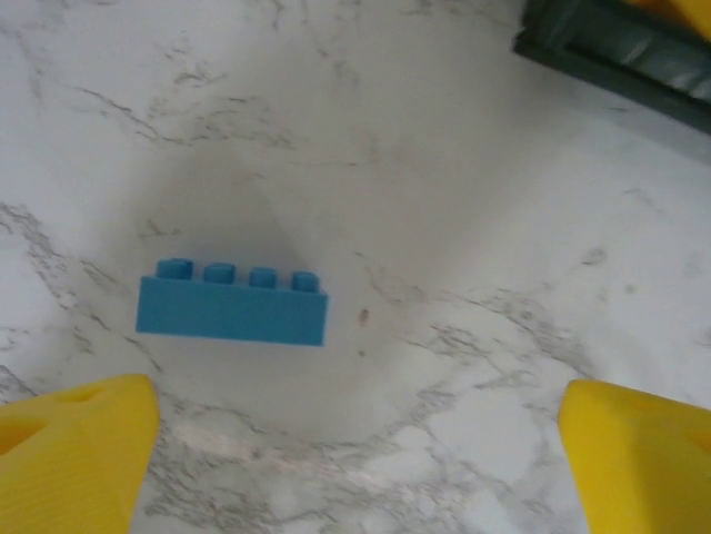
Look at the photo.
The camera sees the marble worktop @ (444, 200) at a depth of 19.3 centimeters.
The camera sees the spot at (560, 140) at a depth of 20.2 centimeters.
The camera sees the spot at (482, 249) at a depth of 19.8 centimeters.
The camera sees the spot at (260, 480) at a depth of 18.6 centimeters.
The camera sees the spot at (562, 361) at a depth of 21.0 centimeters.
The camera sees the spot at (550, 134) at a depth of 20.1 centimeters.
